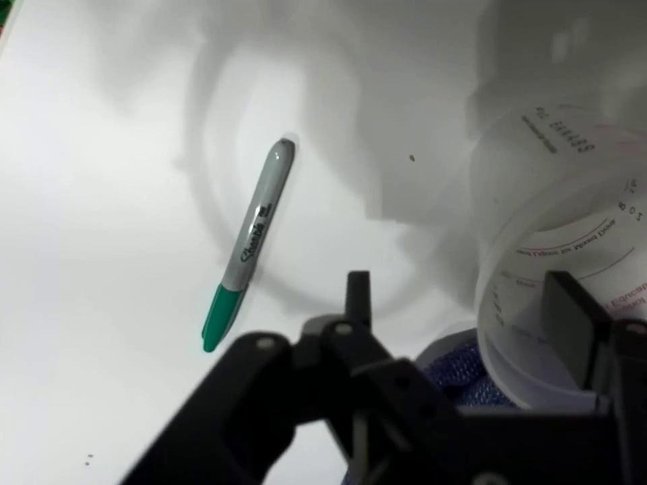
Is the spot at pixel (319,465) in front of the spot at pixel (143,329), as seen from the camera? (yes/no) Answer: No.
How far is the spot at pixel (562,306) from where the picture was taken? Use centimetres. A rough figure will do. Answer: 14cm.
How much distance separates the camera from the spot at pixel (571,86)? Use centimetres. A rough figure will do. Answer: 22cm.
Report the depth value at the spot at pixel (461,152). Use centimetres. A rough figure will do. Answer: 24cm.
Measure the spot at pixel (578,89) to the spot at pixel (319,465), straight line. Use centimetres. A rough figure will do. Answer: 30cm.
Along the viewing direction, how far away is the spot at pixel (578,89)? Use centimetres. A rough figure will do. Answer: 22cm.
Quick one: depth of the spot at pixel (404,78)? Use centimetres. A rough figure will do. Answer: 22cm.
